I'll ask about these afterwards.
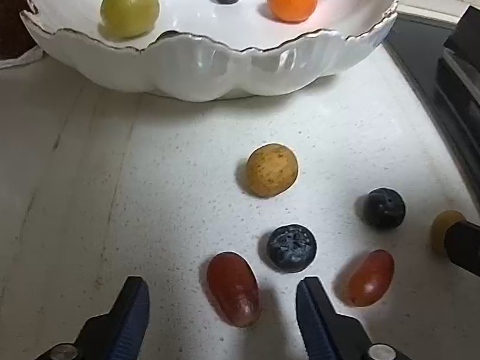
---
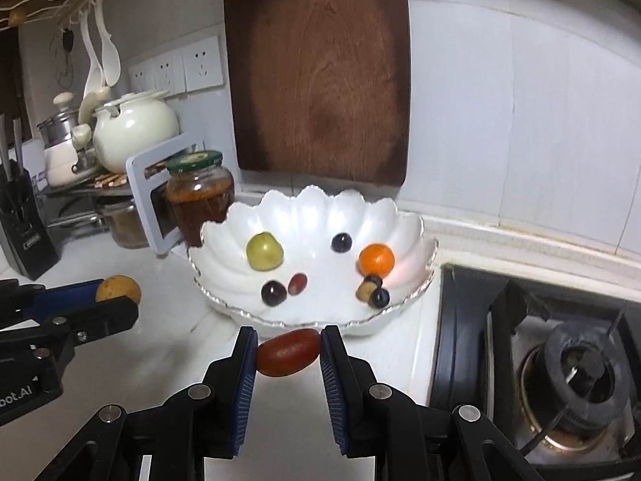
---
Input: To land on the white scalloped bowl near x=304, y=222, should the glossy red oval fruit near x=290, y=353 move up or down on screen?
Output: up
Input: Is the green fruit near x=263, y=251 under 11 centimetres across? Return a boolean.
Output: True
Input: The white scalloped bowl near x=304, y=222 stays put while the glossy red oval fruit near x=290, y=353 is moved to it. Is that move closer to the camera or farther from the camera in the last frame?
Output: farther
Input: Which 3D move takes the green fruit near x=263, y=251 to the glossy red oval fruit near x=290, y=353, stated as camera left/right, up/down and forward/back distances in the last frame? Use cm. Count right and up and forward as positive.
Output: [3.1, -4.2, -25.8]
